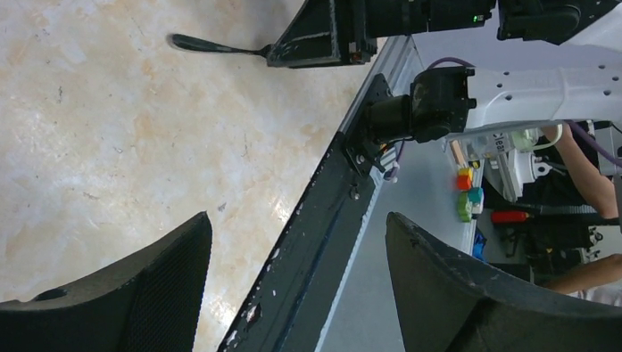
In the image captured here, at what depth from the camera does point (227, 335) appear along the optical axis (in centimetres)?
33.9

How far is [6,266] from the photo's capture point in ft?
0.70

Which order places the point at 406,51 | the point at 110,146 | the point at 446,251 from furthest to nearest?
1. the point at 406,51
2. the point at 110,146
3. the point at 446,251

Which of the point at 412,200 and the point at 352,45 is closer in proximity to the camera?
the point at 352,45

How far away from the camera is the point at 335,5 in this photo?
13.39 inches

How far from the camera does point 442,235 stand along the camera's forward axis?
82.7 centimetres

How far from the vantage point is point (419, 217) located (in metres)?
0.73

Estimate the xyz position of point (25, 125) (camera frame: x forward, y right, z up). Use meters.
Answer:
(0.228, -0.175, 0.031)

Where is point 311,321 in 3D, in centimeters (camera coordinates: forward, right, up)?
(43.2, 0.1, -16.2)

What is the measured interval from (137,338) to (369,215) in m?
0.51

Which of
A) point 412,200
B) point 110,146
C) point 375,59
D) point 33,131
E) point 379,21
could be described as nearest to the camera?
point 33,131

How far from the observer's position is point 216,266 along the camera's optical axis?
0.34m

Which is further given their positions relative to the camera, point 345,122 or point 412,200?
point 412,200

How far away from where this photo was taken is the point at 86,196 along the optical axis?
0.25 m

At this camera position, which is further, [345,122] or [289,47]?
[345,122]

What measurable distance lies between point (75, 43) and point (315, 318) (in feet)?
1.16

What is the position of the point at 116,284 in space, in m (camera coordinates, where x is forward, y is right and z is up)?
(0.078, -0.040, -0.023)

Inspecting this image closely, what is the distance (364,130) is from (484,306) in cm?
50.8

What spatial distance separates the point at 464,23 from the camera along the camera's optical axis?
34.7cm

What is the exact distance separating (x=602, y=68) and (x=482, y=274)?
1.659 feet

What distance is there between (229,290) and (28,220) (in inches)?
6.87

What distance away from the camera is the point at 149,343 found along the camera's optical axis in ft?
0.28

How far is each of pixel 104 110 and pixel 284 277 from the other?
0.780ft
